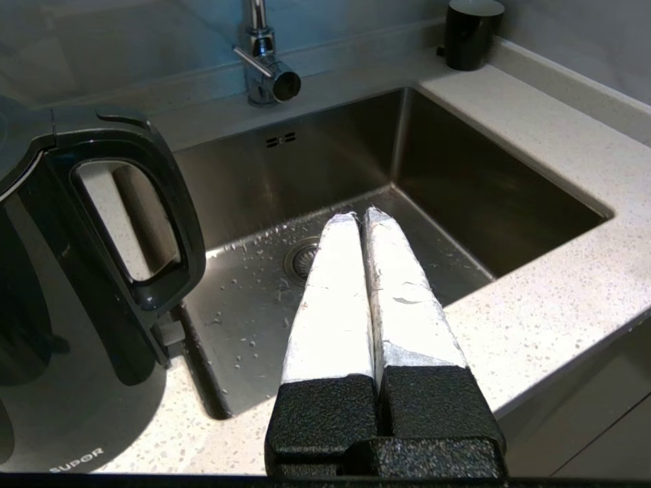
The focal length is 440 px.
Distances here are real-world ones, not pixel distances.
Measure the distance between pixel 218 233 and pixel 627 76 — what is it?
65.4cm

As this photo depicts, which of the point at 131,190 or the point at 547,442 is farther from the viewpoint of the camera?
the point at 547,442

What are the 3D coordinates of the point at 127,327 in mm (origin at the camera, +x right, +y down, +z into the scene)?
(-135, 57, 296)

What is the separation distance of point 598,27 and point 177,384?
72.4cm

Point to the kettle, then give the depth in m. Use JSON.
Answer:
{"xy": [7, 270], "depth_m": 0.202}

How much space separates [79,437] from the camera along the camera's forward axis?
287mm

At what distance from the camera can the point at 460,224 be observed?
76.9cm

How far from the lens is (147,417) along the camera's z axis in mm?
339

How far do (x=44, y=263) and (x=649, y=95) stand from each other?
74.1 centimetres

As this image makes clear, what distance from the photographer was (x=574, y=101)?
2.265 ft

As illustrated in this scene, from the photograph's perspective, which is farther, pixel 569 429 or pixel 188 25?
pixel 569 429

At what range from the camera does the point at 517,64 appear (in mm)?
751

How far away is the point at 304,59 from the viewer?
2.399 feet

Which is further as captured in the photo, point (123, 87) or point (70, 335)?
point (123, 87)

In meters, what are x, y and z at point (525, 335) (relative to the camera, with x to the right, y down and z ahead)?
(0.183, 0.084, 0.403)

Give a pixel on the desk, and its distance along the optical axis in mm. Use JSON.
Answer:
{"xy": [598, 237], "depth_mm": 493}

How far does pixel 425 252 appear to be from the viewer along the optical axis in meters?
0.78

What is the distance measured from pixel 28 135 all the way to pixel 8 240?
0.05 metres

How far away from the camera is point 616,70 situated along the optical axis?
0.64m
